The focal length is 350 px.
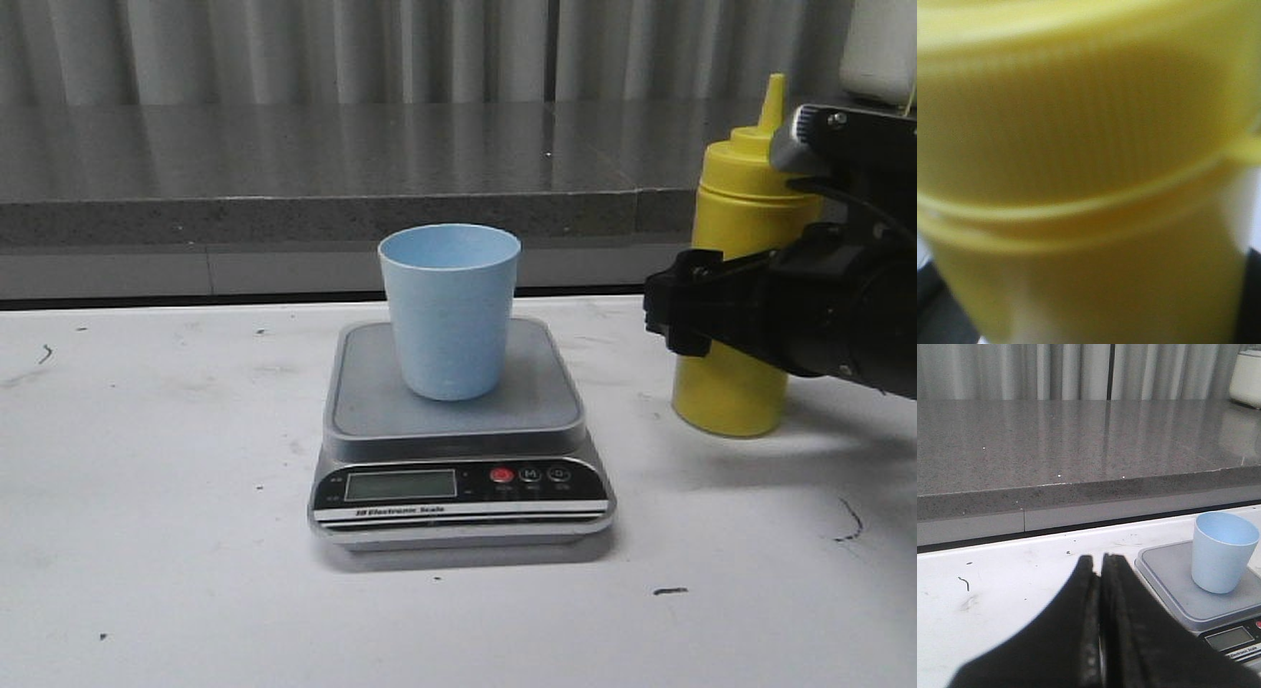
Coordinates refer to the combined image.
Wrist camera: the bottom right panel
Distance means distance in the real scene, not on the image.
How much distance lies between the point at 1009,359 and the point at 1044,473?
0.606 meters

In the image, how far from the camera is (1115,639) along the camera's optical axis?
83 millimetres

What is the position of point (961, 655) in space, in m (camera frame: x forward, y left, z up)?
(0.395, 0.136, -0.150)

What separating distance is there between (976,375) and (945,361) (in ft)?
0.303

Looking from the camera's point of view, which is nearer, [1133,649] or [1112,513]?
[1133,649]

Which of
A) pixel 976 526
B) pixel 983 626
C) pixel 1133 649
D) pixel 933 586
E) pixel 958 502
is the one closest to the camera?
pixel 1133 649

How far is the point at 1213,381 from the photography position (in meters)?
1.292

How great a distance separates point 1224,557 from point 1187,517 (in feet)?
0.970

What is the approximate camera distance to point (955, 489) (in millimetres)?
533

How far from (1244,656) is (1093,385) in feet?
3.247

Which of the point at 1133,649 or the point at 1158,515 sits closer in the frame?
the point at 1133,649

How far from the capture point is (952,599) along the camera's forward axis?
1.534ft

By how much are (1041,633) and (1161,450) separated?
27.64 inches

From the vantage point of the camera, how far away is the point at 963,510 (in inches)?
21.22

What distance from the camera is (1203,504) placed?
27.71 inches

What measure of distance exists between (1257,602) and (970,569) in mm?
389

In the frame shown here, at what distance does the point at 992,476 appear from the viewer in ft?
1.894

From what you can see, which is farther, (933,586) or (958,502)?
(958,502)

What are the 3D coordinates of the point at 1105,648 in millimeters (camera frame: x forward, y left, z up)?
(95, -5, -35)

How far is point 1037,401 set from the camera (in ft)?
3.625

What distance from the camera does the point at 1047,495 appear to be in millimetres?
569

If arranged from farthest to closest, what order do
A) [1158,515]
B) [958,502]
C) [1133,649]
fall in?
[1158,515] > [958,502] > [1133,649]

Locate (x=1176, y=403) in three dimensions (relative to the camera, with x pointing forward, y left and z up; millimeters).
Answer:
(1199, -303, 393)
